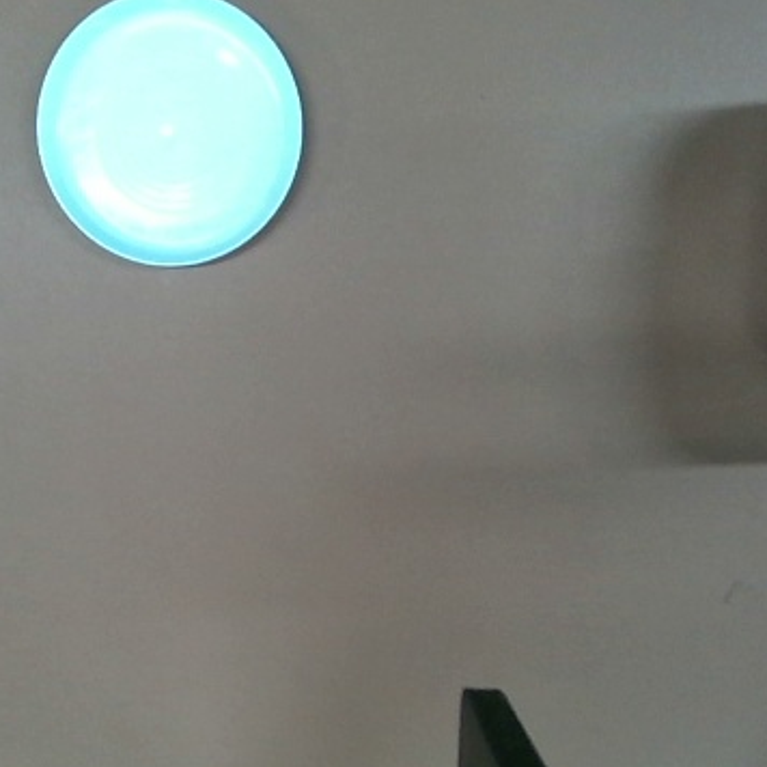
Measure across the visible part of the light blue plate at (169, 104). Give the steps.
True span ≈ 18.4 cm
Edge pixels: (37, 128), (300, 128)
Span in pixels = 300 - 37 = 263 px
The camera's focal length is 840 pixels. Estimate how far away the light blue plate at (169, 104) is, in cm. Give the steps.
Depth = focal length × true span / span in pixels = 840 × 18.4 / 263 = 58.8 cm
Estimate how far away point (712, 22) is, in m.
0.570
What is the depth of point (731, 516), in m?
0.634
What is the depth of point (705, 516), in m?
0.635
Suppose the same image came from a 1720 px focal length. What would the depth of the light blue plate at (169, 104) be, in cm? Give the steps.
Depth = focal length × true span / span in pixels = 1720 × 18.4 / 263 = 120.3 cm
